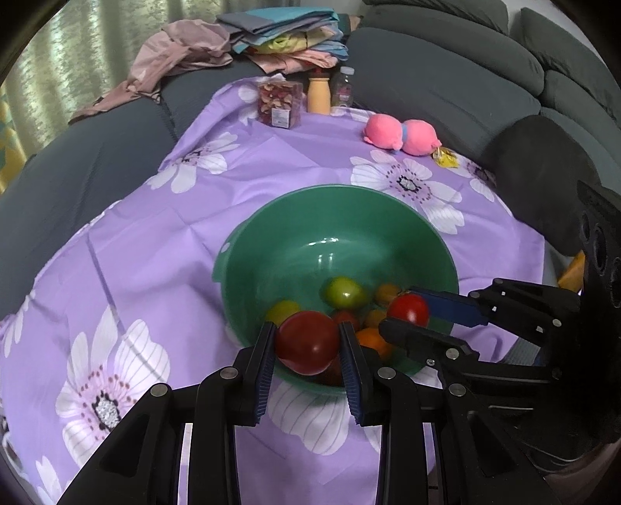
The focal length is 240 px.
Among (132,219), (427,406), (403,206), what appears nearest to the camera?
(427,406)

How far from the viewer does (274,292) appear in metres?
0.250

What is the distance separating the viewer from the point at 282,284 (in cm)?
25.7

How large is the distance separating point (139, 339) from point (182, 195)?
0.840 feet

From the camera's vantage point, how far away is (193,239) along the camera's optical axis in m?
0.286

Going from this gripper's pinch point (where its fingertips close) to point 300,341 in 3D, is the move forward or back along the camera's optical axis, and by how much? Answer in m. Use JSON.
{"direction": "back", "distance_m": 0.029}

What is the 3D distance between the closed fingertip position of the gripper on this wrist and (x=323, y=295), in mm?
116

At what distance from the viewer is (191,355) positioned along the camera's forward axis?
19.9 centimetres

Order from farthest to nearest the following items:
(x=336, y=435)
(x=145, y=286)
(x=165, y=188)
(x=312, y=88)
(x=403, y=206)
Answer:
(x=312, y=88) > (x=165, y=188) > (x=145, y=286) > (x=403, y=206) > (x=336, y=435)

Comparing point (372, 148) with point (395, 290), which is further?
point (372, 148)

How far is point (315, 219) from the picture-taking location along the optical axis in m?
0.267

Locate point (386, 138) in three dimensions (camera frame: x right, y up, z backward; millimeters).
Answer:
(164, 274, -444)

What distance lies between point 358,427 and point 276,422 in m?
0.067

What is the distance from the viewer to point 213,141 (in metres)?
0.468

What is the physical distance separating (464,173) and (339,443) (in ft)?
2.002

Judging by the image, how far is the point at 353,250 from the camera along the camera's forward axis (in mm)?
282

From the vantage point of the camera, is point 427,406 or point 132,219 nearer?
point 427,406

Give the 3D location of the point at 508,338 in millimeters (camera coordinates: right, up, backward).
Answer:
(278, -100, -238)

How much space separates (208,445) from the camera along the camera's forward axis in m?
0.045

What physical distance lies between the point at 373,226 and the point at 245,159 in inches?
10.76

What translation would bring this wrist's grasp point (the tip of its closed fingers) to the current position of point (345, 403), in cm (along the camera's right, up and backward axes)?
(2.8, -7.3, -3.5)

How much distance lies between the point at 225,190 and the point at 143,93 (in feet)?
1.201

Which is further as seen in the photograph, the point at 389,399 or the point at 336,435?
the point at 336,435

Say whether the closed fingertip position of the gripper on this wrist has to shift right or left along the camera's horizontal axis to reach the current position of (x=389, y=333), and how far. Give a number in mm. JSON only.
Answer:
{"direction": "right", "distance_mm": 45}

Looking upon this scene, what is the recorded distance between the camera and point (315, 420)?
0.162m

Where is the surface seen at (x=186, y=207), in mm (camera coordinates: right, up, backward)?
(-194, 94, -336)

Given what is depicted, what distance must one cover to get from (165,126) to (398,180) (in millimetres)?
518
